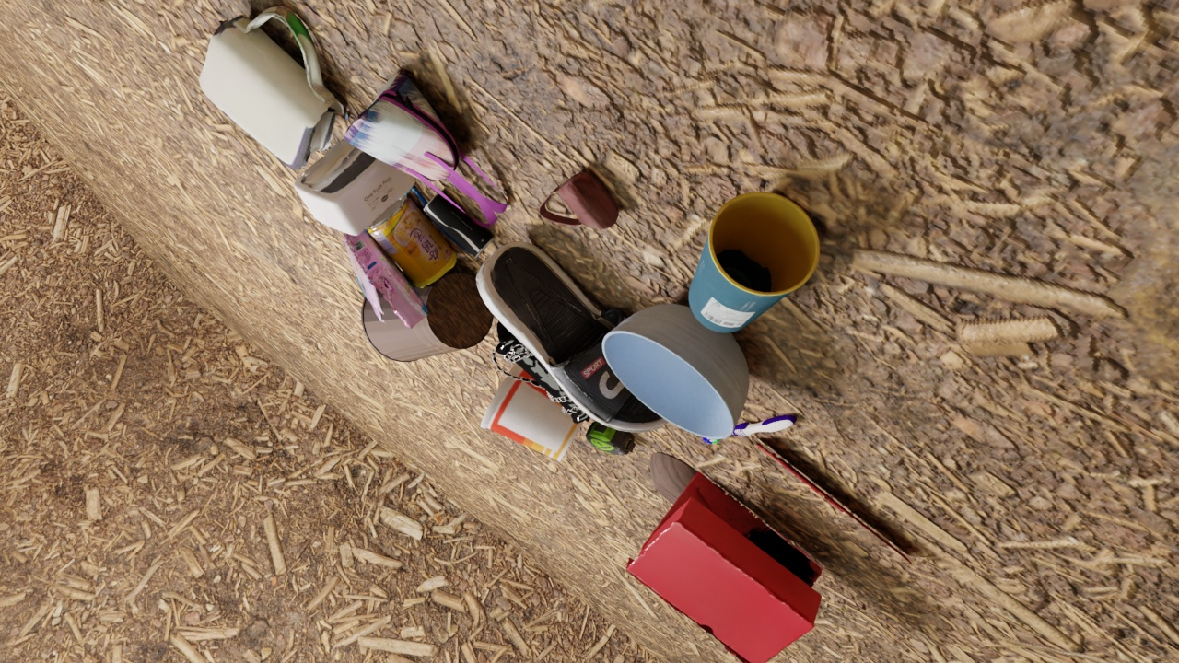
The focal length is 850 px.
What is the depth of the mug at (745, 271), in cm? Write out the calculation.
Endpoints: (743, 194), (742, 328)
Real size: about 10.2 cm
Apparent size = sqrt((743 - 742)^2 + (328 - 194)^2) = 134 px
Depth = focal length * real size / apparent size = 850 * 10.2 / 134 = 64.7 cm
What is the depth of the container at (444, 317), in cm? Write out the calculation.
Endpoints: (368, 340), (482, 300)
Real size: about 16.6 cm
Apparent size = sqrt((482 - 368)^2 + (340 - 300)^2) = 121 px
Depth = focal length * real size / apparent size = 850 * 16.6 / 121 = 116.6 cm
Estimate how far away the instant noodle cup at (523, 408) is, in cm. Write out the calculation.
Endpoints: (495, 393), (575, 435)
Real size: about 12.8 cm
Apparent size = sqrt((575 - 495)^2 + (435 - 393)^2) = 90 px
Depth = focal length * real size / apparent size = 850 * 12.8 / 90 = 120.9 cm
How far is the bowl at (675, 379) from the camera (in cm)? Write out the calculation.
Endpoints: (606, 333), (740, 418)
Real size: about 15.1 cm
Apparent size = sqrt((740 - 606)^2 + (418 - 333)^2) = 159 px
Depth = focal length * real size / apparent size = 850 * 15.1 / 159 = 80.7 cm
